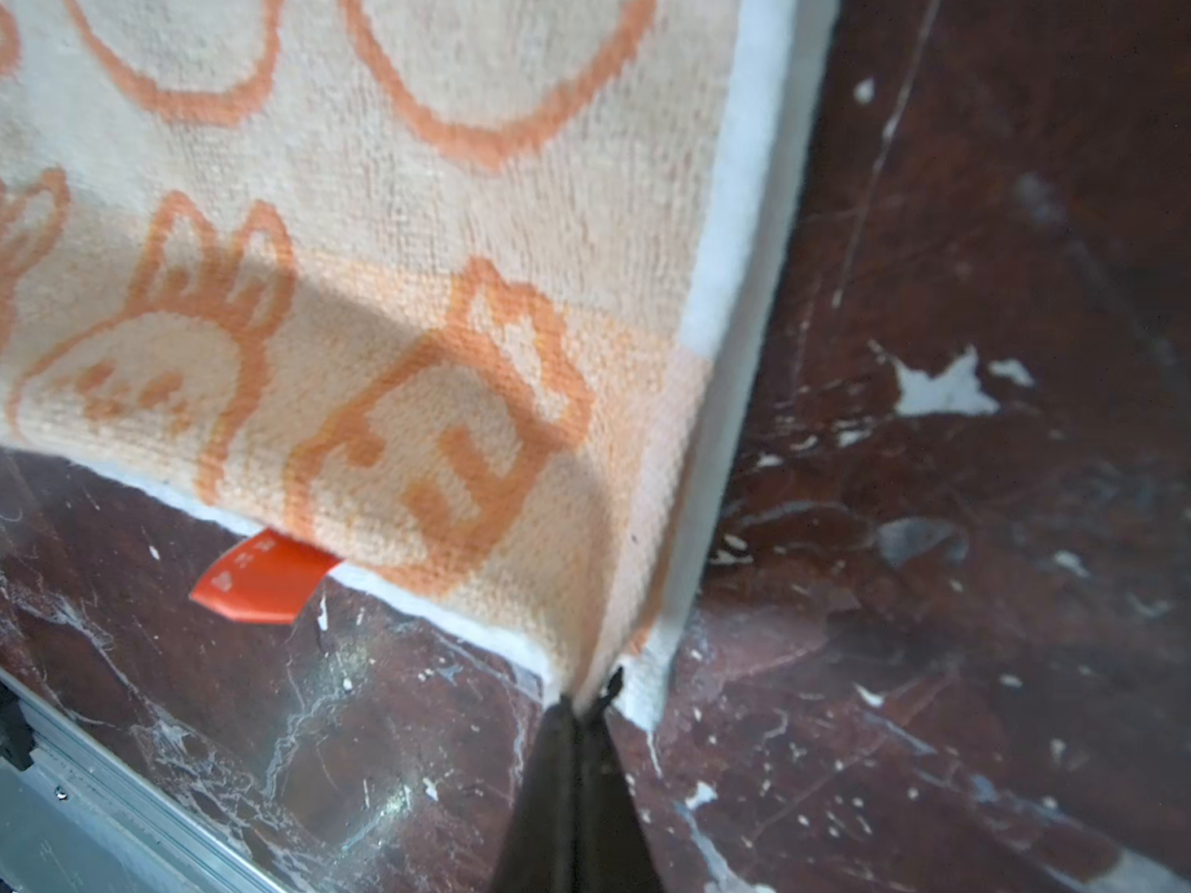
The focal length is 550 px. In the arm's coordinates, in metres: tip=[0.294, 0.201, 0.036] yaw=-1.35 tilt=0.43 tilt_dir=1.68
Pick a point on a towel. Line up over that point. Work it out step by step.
Towel: at (397, 261)
Where the gripper would land: (610, 622)
Gap right in the picture: about -0.037 m
Gap up in the picture: about 0.069 m
Picture right, in the arm's axes = (cos(yaw), sin(yaw)) = (cos(-1.35), sin(-1.35)) = (0.219, -0.976)
Picture up, in the arm's axes = (-sin(yaw), cos(yaw)) = (0.976, 0.219)
Move = gap right * picture right + gap up * picture up = -0.037 * (0.219, -0.976) + 0.069 * (0.976, 0.219) = (0.059, 0.051) m
New position = tip + move = (0.294, 0.201) + (0.059, 0.051) = (0.353, 0.252) m
Distance to move = sqrt(0.059^2 + 0.051^2) = 0.078 m
Lined up to begin with (within 0.02 m)? 0.078 >= 0.02, so no
